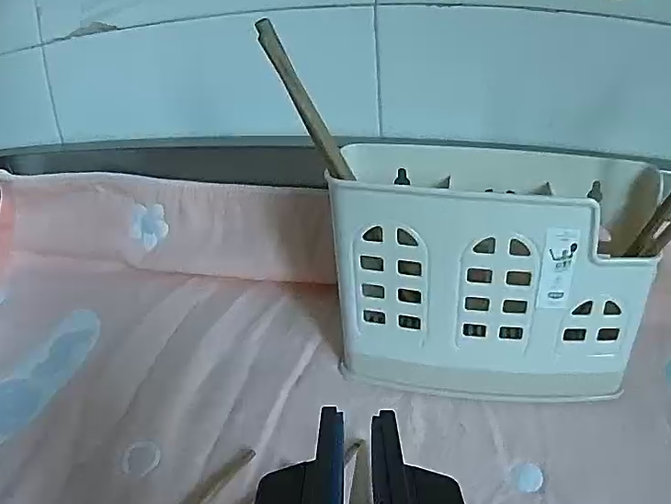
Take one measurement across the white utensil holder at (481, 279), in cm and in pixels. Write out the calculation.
True size ≈ 15.7 cm
Opposite edges: (484, 397), (496, 149)
Size in the image = √((496 − 484)² + (397 − 149)²) = 248 px
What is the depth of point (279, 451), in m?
0.326
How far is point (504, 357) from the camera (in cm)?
33.7
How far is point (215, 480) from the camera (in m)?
0.308
